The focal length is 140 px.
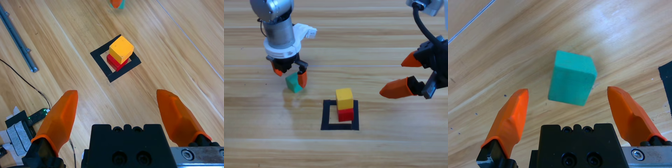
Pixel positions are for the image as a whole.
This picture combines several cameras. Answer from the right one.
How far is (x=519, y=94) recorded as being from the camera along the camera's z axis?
12.0cm

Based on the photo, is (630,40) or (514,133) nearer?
(514,133)

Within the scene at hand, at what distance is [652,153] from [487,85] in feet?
0.617

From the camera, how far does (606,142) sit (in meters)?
0.067

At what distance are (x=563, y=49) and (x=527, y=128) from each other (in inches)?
5.83

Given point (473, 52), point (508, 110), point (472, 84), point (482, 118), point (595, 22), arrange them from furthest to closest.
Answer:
point (482, 118), point (472, 84), point (473, 52), point (595, 22), point (508, 110)

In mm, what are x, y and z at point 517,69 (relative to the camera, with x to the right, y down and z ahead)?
(-51, -20, 169)

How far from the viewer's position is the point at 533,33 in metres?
0.145

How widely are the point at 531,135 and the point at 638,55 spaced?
0.675ft

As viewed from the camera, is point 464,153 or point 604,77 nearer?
point 604,77

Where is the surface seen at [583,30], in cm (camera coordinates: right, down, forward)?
(2.5, -5.6, 14.1)

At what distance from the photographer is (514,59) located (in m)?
0.162

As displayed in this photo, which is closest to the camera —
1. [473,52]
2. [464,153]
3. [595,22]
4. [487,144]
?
[487,144]

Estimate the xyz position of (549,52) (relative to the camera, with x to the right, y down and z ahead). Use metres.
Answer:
(-0.012, -0.037, 0.156)

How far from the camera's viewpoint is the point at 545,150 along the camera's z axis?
6.5 centimetres

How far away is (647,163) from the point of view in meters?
0.063

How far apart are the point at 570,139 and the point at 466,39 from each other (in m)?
0.156

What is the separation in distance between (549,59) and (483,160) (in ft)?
0.384

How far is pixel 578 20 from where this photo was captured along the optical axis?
0.136 m

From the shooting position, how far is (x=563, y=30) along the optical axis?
14.2 centimetres

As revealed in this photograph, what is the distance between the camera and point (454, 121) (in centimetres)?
23.0

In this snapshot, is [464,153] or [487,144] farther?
[464,153]

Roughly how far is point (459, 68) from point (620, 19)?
0.194 m
